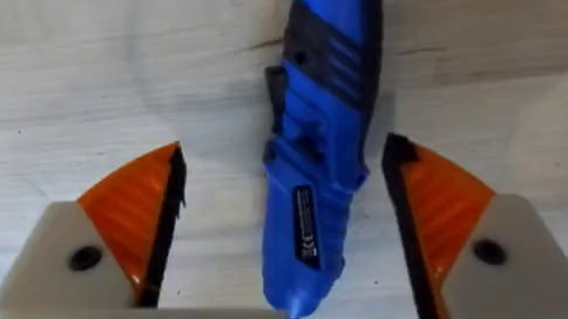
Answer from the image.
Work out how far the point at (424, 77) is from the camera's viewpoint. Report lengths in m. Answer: 0.242 metres
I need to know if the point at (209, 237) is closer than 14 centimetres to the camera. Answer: no
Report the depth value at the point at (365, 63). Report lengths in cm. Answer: 20.2 centimetres
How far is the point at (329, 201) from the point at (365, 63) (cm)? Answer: 7.3 centimetres
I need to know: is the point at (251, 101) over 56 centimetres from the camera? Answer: no
